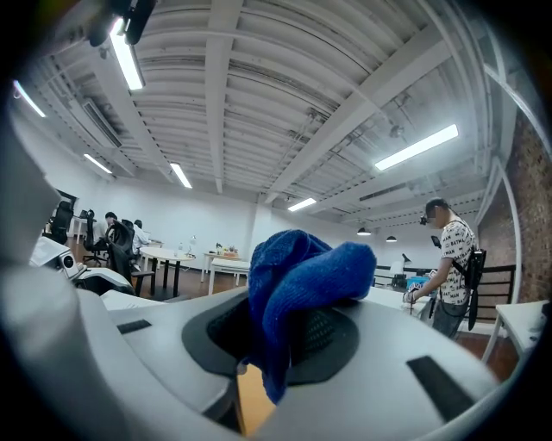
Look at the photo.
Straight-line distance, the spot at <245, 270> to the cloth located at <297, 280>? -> approximately 2.24 metres
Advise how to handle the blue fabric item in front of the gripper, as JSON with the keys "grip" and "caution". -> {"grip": "pinch a thick fold firmly", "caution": "keep loose ends from snagging on nearby parts"}
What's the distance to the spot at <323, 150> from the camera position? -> approximately 1.72 metres
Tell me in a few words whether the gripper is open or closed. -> Hard to tell; fabric hides it
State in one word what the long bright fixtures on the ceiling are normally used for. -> Lighting
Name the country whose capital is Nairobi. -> Kenya
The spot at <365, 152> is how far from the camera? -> approximately 1.90 metres
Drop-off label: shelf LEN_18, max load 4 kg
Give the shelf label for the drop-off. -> LEN_18
